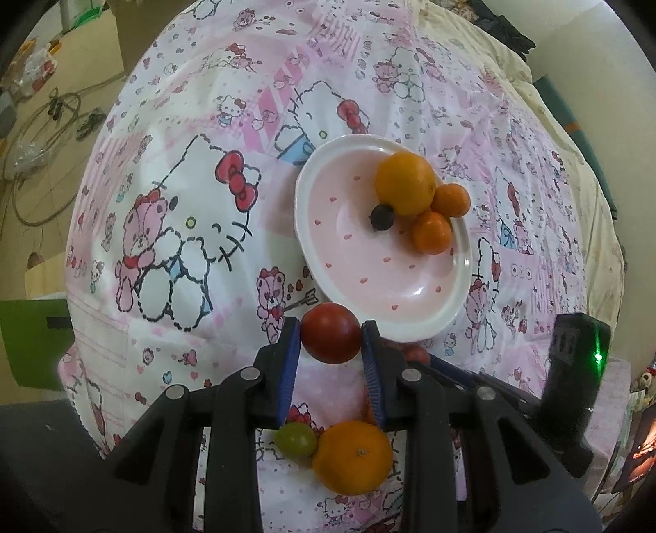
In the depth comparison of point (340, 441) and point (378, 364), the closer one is point (378, 364).
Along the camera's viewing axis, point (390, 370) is 8 centimetres out.
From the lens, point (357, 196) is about 23 centimetres away.
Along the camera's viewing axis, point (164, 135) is 15 centimetres out.
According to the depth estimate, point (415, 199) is 21 centimetres from the camera.
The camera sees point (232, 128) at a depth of 17 centimetres.
